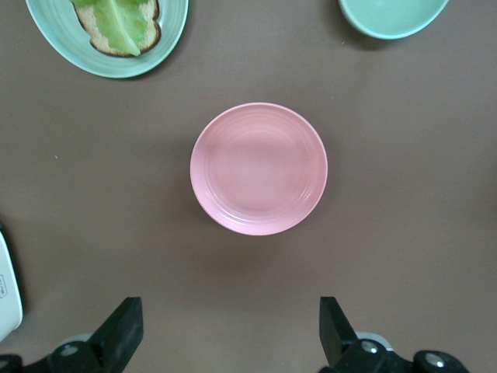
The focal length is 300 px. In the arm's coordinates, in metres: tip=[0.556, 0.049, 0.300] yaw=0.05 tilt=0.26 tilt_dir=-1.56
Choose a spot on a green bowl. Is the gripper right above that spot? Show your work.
Green bowl: at (378, 19)
Spot straight below the gripper: (245, 161)
Gap right in the image: about 0.176 m
Gap up in the image: about 0.185 m
Image right, in the arm's axes = (cos(yaw), sin(yaw)) = (cos(0.05), sin(0.05)) = (0.999, 0.050)
Image up, in the arm's axes = (-sin(yaw), cos(yaw)) = (-0.050, 0.999)
Move = gap right * image right + gap up * image up = 0.176 * (0.999, 0.050) + 0.185 * (-0.050, 0.999) = (0.167, 0.194) m
New position = tip + move = (0.556, 0.049) + (0.167, 0.194) = (0.723, 0.243) m
Length of the move = sqrt(0.167^2 + 0.194^2) = 0.256 m
Lined up (within 0.02 m)? 0.256 >= 0.02, so no
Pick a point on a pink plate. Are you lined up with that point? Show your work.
Pink plate: at (259, 165)
Spot straight below the gripper: (245, 161)
Gap right in the image: about 0.022 m
Gap up in the image: about -0.006 m
Image right, in the arm's axes = (cos(yaw), sin(yaw)) = (cos(0.05), sin(0.05)) = (0.999, 0.050)
Image up, in the arm's axes = (-sin(yaw), cos(yaw)) = (-0.050, 0.999)
Move = gap right * image right + gap up * image up = 0.022 * (0.999, 0.050) + (-0.006) * (-0.050, 0.999) = (0.022, -0.005) m
New position = tip + move = (0.556, 0.049) + (0.022, -0.005) = (0.578, 0.044) m
Length of the move = sqrt(0.022^2 + (-0.005)^2) = 0.023 m
Lined up (within 0.02 m)? 0.023 >= 0.02, so no
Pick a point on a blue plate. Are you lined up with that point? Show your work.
Blue plate: at (54, 15)
Spot straight below the gripper: (245, 161)
Gap right in the image: about -0.237 m
Gap up in the image: about 0.198 m
Image right, in the arm's axes = (cos(yaw), sin(yaw)) = (cos(0.05), sin(0.05)) = (0.999, 0.050)
Image up, in the arm's axes = (-sin(yaw), cos(yaw)) = (-0.050, 0.999)
Move = gap right * image right + gap up * image up = -0.237 * (0.999, 0.050) + 0.198 * (-0.050, 0.999) = (-0.247, 0.186) m
New position = tip + move = (0.556, 0.049) + (-0.247, 0.186) = (0.309, 0.235) m
Length of the move = sqrt((-0.247)^2 + 0.186^2) = 0.309 m
Lined up (within 0.02 m)? 0.309 >= 0.02, so no
